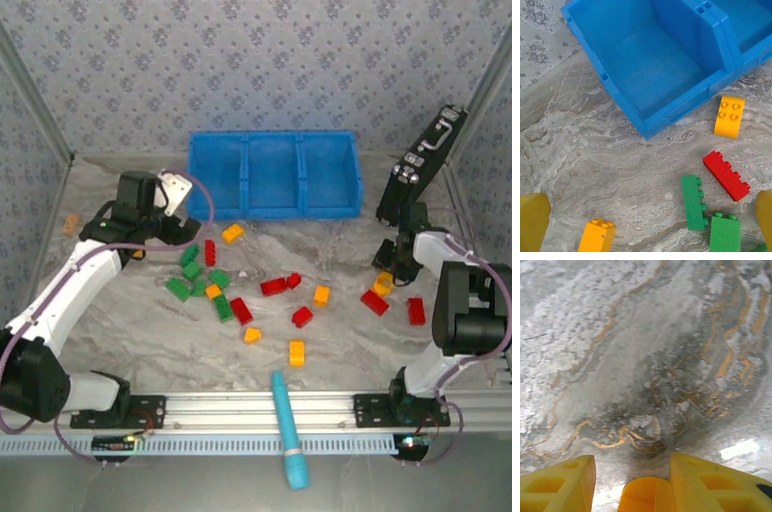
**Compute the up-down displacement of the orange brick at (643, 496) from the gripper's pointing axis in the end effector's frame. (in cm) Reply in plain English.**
Move 2 centimeters down.

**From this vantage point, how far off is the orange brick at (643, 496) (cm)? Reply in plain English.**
10 centimeters or so.

